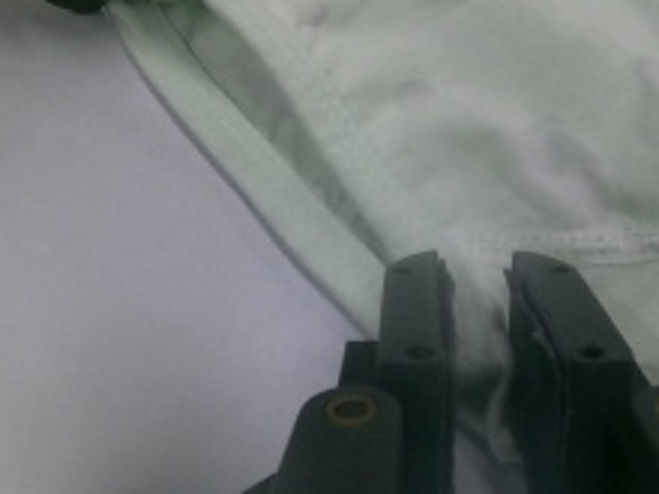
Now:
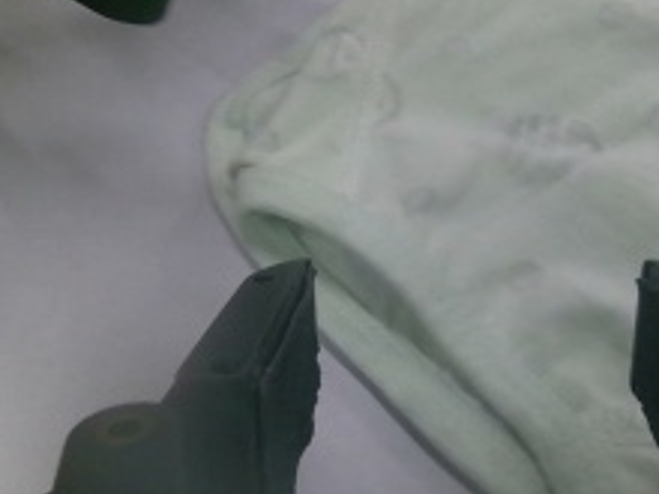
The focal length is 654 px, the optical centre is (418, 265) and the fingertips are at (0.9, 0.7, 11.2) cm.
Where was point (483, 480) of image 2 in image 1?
[341, 293]
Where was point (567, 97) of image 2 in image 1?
out of view
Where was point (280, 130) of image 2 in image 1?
out of view
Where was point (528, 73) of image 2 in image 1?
out of view
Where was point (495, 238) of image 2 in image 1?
[388, 55]
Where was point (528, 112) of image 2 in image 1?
out of view
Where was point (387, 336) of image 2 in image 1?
[267, 148]
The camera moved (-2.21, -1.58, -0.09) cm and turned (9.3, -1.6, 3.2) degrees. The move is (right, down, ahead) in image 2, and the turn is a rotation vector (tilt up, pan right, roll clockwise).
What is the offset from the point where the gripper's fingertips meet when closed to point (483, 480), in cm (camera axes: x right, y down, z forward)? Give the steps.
Same point in image 1: (341, 293)
Lens distortion: small
With the camera's turn undone = (341, 293) rotated by (-9.3, 1.6, -3.2) degrees = (363, 405)
Shift in x = 363 - 483 = -120 px
Pixels from centre = 363 - 418 = -55 px
Depth = (focal length · move right - pixels from centre · move ahead) / shift = (654 · (-2.21) - (-55) · (-0.09)) / (-120) = (-1445.34 - 4.95) / (-120) = -1450.29 / (-120) = 12.1 cm
Right of the camera = (x - centre x) · depth / focal length = (483 - 418) · 12.1 / 654 = 1.2 cm
Down from the camera = (y - centre y) · depth / focal length = (480 - 265) · 12.1 / 654 = 4.0 cm
Offset = (right, down, depth) - fingertips = (1.2, 4.0, 12.1) - (0.9, 0.7, 11.2) = (0.3, 3.3, 0.9) cm
Is that point where the fingertips would close? no
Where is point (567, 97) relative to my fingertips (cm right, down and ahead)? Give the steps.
Same point in image 1: out of view, so can't triangulate
Depth ≈ 16.5 cm
Right of the camera = (x - centre x) · depth / focal length = (567 - 418) · 16.5 / 654 = 3.8 cm
Down from the camera = (y - centre y) · depth / focal length = (97 - 265) · 16.5 / 654 = -4.2 cm
Offset = (right, down, depth) - fingertips = (3.8, -4.2, 16.5) - (0.9, 0.7, 11.2) = (2.9, -4.9, 5.3) cm
Is that point where the fingertips would close? no
